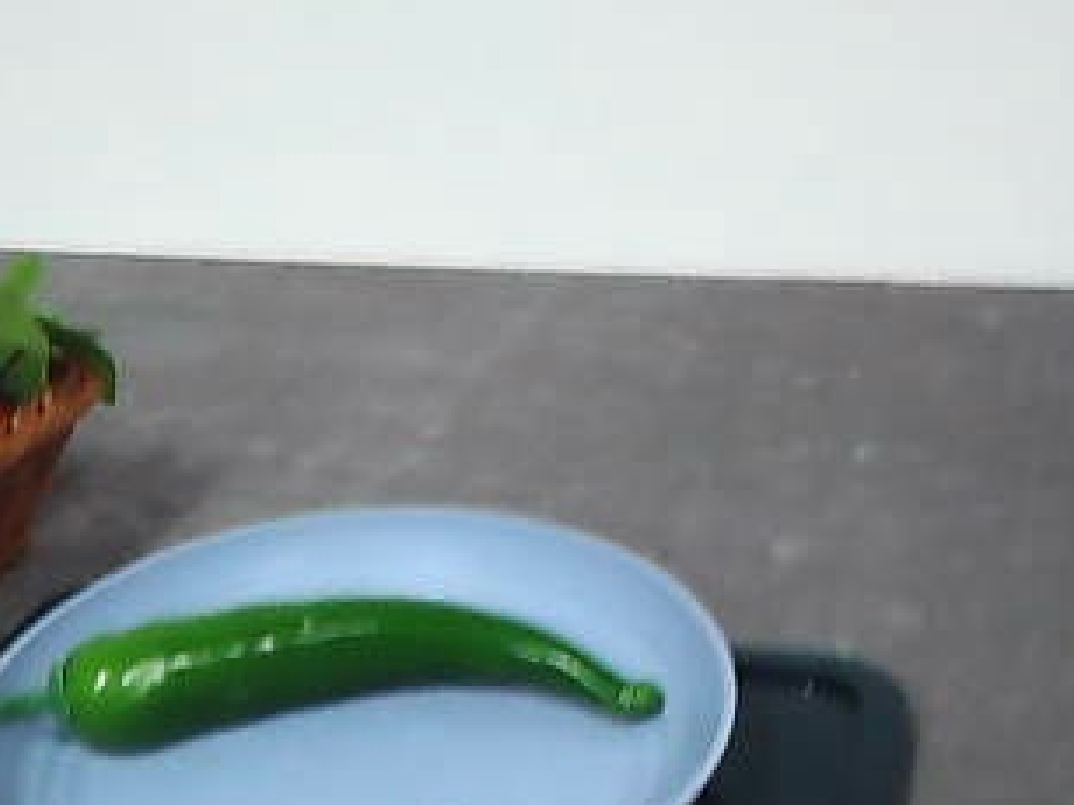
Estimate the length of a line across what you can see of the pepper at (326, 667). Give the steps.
Real size ≈ 14.5 cm
Edge pixels: (48, 685), (586, 651)
Apparent size = sqrt((586 - 48)^2 + (685 - 651)^2) = 539 px
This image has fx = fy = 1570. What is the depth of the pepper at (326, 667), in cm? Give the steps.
Distance = focal length * real size / apparent size = 1570 * 14.5 / 539 = 42.2 cm
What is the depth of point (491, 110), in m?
0.763
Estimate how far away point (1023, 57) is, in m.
0.675
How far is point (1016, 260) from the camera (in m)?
0.717
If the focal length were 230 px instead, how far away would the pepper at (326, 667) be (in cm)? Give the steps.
Distance = focal length * real size / apparent size = 230 * 14.5 / 539 = 6.2 cm
